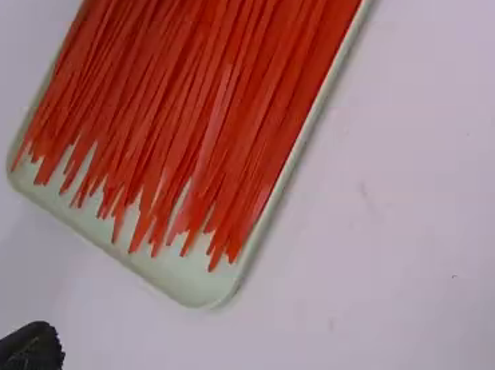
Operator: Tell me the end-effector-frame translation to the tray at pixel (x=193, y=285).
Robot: Move the gripper 3.2 inches left, 6.5 inches down and 8.5 inches forward.
